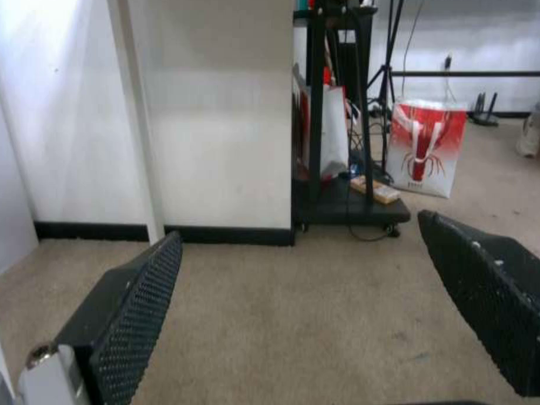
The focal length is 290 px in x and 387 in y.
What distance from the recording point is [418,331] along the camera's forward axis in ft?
2.181

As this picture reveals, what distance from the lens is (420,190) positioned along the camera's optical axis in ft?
4.232

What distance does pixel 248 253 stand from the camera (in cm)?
93.1

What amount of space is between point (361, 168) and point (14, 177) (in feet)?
4.117

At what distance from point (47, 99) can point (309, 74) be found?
920 millimetres

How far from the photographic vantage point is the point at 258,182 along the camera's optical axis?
35.72 inches

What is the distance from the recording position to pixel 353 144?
1.465m

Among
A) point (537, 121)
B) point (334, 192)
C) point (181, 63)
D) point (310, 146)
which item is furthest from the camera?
point (537, 121)

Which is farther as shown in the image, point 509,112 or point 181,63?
point 509,112

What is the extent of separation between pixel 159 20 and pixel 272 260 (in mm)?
603

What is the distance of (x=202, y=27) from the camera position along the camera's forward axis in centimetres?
78.5

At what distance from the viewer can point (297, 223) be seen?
1.036m

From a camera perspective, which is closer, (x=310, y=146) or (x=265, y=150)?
(x=265, y=150)

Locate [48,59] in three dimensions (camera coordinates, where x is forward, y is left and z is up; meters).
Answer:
(0.843, 0.643, 0.312)

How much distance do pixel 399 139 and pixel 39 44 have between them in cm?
132.4

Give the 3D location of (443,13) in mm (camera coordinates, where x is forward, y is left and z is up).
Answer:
(2504, -1534, 1252)

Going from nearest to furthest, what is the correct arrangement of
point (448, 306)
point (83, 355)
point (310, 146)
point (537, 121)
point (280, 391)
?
point (83, 355) → point (280, 391) → point (448, 306) → point (310, 146) → point (537, 121)

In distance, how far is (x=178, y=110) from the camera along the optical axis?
0.856 metres

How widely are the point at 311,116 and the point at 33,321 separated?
0.876 m

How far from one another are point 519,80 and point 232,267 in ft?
10.040

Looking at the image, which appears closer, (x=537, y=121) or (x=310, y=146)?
(x=310, y=146)

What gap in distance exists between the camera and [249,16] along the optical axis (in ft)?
2.529

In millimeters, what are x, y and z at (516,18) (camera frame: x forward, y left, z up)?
(2477, -2153, 1210)
